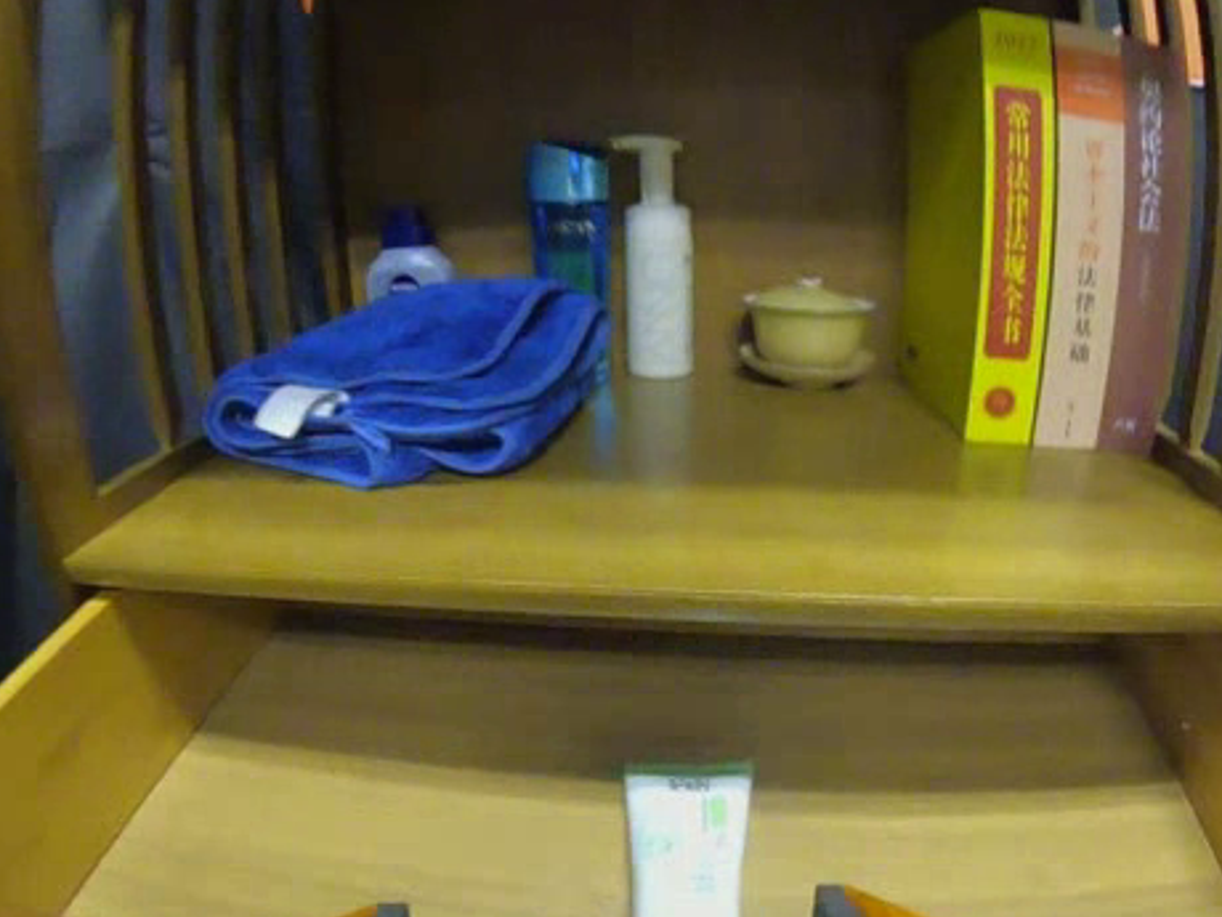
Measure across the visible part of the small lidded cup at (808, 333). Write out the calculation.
Actual size ~ 8.9 cm
Endpoints: (739, 333), (870, 333)
Size in pixels = 870 - 739 = 131 px
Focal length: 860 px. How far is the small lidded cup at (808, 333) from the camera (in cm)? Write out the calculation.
Distance = focal length * actual size / size in pixels = 860 * 8.9 / 131 = 58.4 cm
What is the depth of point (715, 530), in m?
0.362
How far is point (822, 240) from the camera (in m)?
0.579
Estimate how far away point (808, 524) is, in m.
0.366
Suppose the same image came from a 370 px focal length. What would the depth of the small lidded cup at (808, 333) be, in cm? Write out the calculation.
Distance = focal length * actual size / size in pixels = 370 * 8.9 / 131 = 25.1 cm
